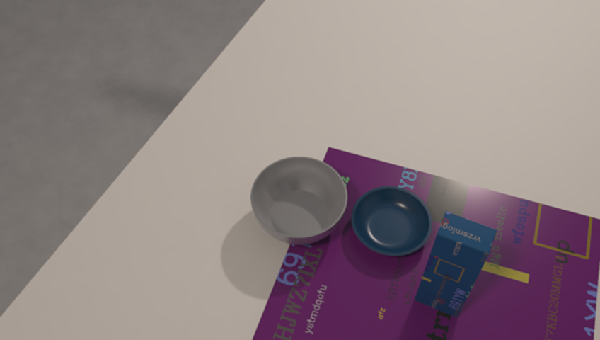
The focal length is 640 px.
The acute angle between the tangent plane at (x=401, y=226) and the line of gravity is 90 degrees.
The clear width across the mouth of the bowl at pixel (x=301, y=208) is 91 mm.
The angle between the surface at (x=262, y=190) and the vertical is 24 degrees.
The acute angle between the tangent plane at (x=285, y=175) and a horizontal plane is 63 degrees.
